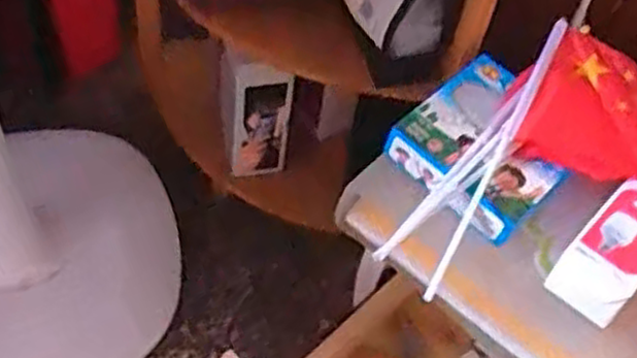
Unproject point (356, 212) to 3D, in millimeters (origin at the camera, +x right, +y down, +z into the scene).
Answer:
(32, 29, 664)

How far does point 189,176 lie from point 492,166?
0.617 metres

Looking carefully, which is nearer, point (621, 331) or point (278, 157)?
point (621, 331)

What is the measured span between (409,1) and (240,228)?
0.423 m

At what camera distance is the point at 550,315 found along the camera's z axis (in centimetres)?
59.9

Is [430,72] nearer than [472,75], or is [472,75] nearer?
[472,75]

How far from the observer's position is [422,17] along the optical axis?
0.697m

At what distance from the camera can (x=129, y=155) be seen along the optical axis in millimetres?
1012

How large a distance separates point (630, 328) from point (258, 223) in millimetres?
508

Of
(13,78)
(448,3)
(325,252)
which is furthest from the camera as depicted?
(13,78)

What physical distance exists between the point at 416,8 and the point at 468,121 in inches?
4.83

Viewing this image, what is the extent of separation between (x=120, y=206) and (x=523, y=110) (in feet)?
1.992

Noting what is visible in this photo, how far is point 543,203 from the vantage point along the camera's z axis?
0.611m

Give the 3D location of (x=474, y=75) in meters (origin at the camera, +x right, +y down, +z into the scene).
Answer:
(0.132, -0.088, 0.657)

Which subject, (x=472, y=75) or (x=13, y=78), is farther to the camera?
(x=13, y=78)

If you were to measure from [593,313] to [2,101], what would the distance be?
1024 millimetres

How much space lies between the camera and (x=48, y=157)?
0.980 meters

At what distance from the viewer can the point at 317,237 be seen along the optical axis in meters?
0.972

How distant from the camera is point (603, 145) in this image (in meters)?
0.601

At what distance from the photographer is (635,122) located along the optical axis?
617 mm

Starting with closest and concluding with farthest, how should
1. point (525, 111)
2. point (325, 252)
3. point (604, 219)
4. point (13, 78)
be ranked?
1. point (604, 219)
2. point (525, 111)
3. point (325, 252)
4. point (13, 78)

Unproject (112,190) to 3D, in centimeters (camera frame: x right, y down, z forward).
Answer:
(-28.2, 1.5, 101.8)

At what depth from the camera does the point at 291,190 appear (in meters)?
1.104
